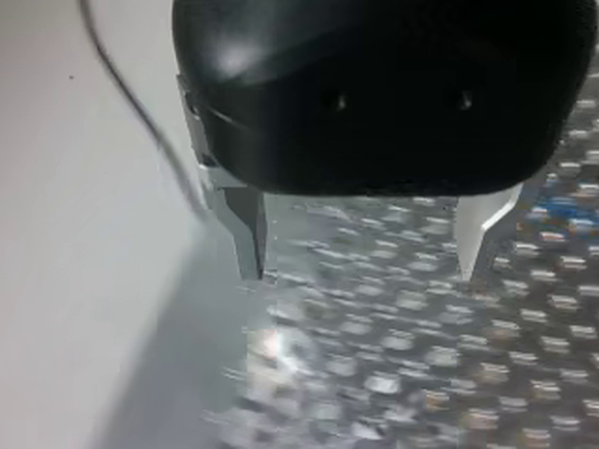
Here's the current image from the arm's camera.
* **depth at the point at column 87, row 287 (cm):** 30
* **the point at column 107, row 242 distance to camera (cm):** 31
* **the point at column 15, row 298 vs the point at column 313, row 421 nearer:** point at column 313, row 421
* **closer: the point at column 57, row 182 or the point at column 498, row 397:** point at column 498, row 397
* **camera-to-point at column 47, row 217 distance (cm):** 32
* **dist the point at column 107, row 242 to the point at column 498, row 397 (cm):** 21
